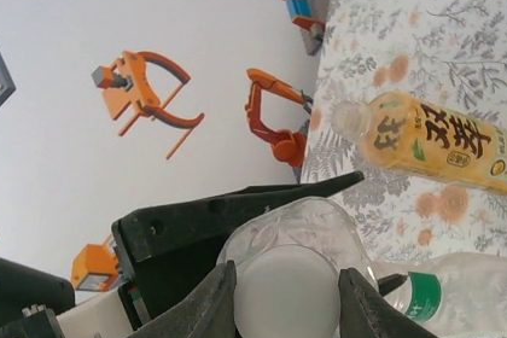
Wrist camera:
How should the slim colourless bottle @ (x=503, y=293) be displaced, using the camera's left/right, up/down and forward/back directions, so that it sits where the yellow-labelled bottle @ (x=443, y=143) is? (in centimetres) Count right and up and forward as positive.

[-5.1, 12.0, -0.7]

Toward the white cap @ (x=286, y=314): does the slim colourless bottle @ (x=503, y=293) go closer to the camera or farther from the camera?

closer

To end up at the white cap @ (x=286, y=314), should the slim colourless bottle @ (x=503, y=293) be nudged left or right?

left

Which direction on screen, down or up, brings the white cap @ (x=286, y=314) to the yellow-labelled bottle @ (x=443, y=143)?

up

